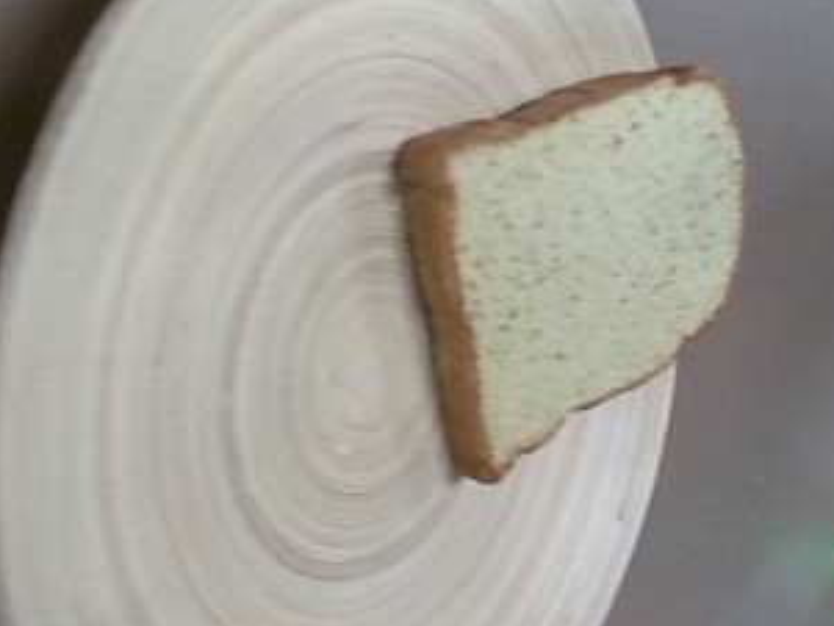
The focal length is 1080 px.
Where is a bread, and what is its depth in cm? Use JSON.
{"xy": [574, 220], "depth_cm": 34.7}
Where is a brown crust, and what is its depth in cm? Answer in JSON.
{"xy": [428, 156], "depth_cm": 31.2}
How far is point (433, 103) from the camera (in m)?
0.322
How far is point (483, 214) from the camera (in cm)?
32.2
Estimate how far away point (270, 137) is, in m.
0.271
